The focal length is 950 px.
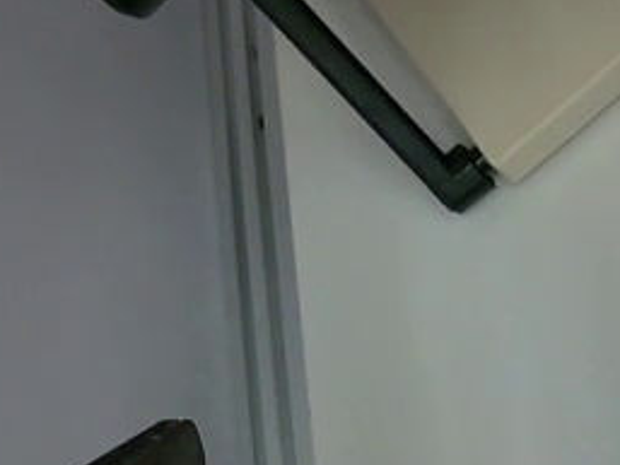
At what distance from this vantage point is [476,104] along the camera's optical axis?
1.350 ft

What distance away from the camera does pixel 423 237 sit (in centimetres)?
44.1

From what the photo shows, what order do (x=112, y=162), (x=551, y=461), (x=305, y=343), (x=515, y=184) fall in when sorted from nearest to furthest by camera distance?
(x=551, y=461)
(x=515, y=184)
(x=305, y=343)
(x=112, y=162)

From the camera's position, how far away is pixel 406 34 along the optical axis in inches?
17.37

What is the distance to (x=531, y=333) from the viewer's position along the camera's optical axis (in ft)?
1.31

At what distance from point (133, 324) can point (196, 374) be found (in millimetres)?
48

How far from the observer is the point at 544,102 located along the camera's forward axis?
1.296ft

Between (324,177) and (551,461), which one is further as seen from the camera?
(324,177)

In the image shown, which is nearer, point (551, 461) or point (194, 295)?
point (551, 461)

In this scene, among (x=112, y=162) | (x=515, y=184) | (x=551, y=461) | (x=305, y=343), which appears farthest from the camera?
(x=112, y=162)

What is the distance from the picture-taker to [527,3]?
1.348 ft

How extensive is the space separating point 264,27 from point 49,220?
0.17 m

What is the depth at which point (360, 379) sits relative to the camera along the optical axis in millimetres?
442

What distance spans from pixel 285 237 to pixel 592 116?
0.18 m

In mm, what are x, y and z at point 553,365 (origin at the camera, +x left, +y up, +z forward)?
(-104, -56, 390)

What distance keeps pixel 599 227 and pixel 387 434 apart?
0.13 meters

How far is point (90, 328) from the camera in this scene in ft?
1.53

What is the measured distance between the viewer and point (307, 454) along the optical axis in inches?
18.14

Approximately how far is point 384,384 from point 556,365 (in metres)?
0.08

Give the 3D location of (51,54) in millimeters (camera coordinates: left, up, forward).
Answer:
(127, 88, 497)

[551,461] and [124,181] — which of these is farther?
[124,181]

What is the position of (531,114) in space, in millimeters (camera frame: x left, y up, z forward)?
(-94, 50, 397)

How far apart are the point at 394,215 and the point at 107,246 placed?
0.15 meters
